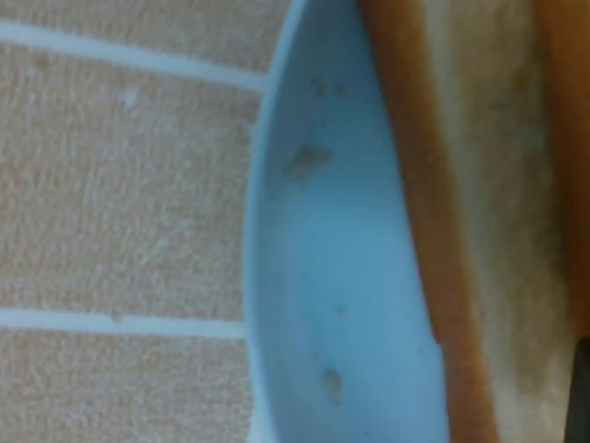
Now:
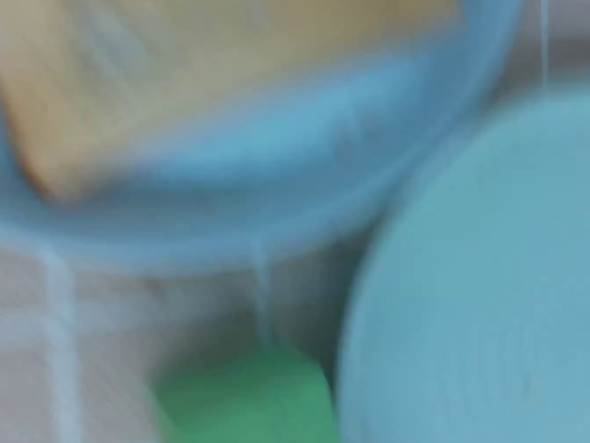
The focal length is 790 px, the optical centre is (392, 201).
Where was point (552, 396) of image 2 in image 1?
out of view
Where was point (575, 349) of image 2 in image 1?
out of view
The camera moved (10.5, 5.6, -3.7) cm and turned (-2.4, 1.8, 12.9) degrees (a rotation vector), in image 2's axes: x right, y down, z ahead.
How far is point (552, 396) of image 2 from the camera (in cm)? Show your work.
Same point in image 1: out of view, so can't triangulate
Depth ≈ 26.9 cm
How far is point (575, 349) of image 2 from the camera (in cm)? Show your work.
Same point in image 1: out of view, so can't triangulate
Depth ≈ 27.3 cm
